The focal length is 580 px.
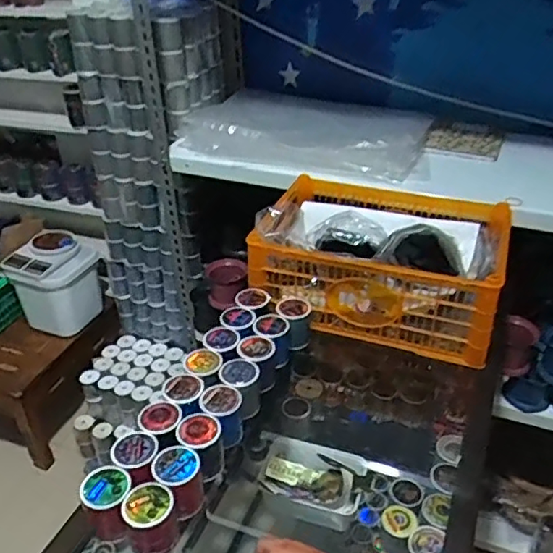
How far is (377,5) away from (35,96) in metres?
0.986

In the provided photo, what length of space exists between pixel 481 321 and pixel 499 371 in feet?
1.383

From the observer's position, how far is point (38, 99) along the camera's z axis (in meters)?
1.667

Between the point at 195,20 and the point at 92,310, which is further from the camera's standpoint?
the point at 92,310

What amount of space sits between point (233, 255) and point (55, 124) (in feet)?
2.359

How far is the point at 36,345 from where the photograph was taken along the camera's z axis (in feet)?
5.653

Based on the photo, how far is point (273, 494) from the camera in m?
0.959

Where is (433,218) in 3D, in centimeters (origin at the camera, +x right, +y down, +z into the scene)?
(28.6, -10.6, 105.6)

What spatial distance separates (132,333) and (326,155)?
91.3 cm

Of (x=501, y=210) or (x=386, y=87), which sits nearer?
(x=501, y=210)

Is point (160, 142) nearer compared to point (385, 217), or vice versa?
point (385, 217)

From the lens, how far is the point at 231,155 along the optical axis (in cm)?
120.0

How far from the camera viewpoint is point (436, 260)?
91.7cm

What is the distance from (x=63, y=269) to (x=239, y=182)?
73.7cm

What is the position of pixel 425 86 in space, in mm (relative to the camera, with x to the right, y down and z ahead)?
(330, -422, 1283)

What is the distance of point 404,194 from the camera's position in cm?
107.7

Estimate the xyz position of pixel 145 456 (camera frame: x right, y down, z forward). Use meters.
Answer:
(-0.153, 0.211, 0.678)

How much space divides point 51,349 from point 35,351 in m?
0.045

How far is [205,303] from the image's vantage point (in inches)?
56.58

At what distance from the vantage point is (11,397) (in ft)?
5.340

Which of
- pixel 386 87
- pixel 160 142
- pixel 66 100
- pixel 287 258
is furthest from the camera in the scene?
pixel 66 100

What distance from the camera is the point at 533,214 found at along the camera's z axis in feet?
3.367

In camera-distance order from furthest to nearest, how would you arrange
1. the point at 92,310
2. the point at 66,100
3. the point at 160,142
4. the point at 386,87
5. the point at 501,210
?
1. the point at 92,310
2. the point at 66,100
3. the point at 386,87
4. the point at 160,142
5. the point at 501,210
